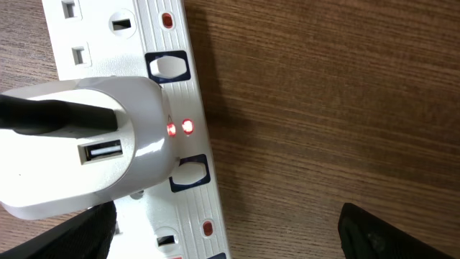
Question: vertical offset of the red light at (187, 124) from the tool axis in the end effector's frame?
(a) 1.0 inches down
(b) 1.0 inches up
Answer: (b) 1.0 inches up

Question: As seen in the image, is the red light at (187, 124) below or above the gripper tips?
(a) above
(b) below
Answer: (a) above

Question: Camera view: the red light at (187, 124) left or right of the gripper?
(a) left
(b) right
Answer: (a) left

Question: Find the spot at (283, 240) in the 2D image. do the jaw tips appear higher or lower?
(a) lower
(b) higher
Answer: (b) higher

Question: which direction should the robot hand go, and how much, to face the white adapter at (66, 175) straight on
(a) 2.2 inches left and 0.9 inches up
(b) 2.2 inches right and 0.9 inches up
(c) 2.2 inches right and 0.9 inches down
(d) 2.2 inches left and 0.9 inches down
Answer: (a) 2.2 inches left and 0.9 inches up

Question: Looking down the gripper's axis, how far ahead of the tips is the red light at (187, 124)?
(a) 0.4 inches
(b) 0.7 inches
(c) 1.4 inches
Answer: (c) 1.4 inches

